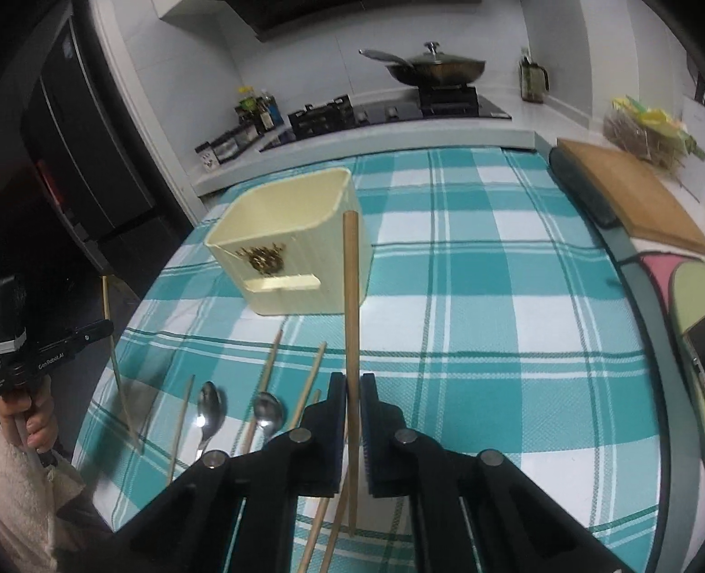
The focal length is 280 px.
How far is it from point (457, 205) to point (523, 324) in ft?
0.792

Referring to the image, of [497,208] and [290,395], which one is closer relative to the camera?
[290,395]

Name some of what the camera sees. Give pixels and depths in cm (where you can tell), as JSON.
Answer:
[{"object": "lidded wok", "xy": [440, 67]}, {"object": "wooden cutting board", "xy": [628, 192]}, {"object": "cream ribbed utensil holder", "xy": [292, 247], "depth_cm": 25.7}]

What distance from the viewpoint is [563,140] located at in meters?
0.377

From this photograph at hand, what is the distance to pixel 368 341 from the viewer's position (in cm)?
29.2

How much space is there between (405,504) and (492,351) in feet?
0.539

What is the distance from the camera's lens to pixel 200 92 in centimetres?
76.3

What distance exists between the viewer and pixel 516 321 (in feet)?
0.846

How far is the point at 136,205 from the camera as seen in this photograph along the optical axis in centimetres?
83.8

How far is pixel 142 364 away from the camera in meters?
0.358

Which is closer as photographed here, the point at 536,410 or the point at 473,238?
the point at 536,410

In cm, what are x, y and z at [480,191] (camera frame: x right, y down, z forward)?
(22.4, -17.0, 43.6)

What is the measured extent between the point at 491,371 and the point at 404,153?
0.543 meters

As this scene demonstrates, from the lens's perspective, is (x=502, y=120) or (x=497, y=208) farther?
(x=502, y=120)

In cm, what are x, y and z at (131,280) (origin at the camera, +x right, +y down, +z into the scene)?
(-133.8, -6.5, 130.1)

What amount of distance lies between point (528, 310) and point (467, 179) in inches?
12.28

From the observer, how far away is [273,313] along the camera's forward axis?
351 millimetres

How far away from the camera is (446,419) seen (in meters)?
0.214
